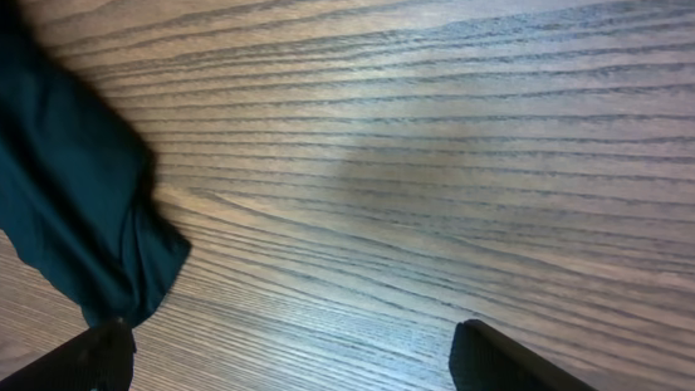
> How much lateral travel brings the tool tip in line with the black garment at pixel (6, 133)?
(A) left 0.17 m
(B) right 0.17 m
(A) left 0.17 m
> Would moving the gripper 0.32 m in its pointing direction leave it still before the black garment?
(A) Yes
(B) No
(B) No
